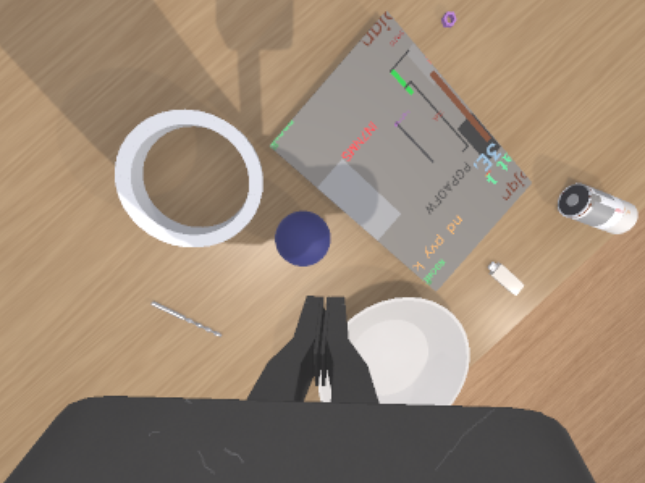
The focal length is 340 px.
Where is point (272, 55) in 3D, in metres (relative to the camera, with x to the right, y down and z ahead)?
(-0.036, -0.138, 0.248)

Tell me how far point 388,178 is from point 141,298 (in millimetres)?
214

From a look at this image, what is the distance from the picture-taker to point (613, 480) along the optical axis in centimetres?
179.8

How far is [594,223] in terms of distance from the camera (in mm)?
303

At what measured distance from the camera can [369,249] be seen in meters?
0.301

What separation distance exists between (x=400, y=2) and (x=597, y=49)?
0.629 feet

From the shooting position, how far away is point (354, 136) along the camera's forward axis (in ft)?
0.804

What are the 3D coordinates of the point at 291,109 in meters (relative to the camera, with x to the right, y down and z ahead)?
(-0.022, -0.103, 0.260)

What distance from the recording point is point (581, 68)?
0.287m

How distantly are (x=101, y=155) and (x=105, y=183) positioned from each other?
0.063 feet

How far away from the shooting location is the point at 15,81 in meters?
0.231

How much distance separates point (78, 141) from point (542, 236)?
1.313ft

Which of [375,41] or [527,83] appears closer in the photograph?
[375,41]

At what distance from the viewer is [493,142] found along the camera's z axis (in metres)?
0.263

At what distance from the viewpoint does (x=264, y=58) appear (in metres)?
0.248
